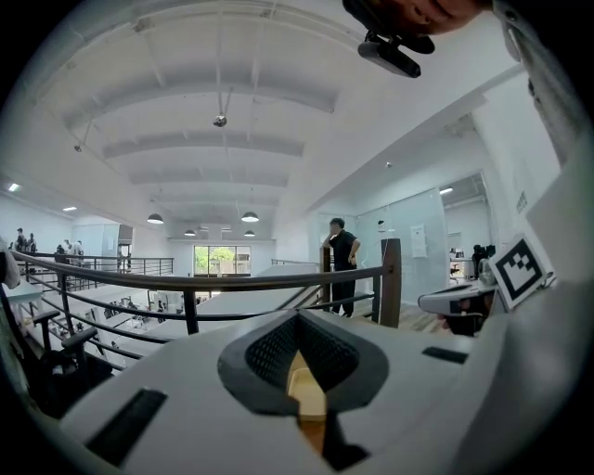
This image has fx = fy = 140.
I'd like to know which is nearer the camera: the spot at x=410, y=153 or the spot at x=178, y=261. Return JSON.
Answer: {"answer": "spot at x=410, y=153"}
Estimate the camera's range to the spot at x=362, y=317. (Unit: m) Return JSON.
Answer: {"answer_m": 0.80}
In terms of depth, which comes first from the camera: the spot at x=261, y=115 or the spot at x=211, y=316? Return JSON.
Answer: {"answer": "spot at x=211, y=316"}
how much further back is the spot at x=221, y=225 compared to the spot at x=362, y=234
(Unit: m) Return JSON.
Answer: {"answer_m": 1.82}
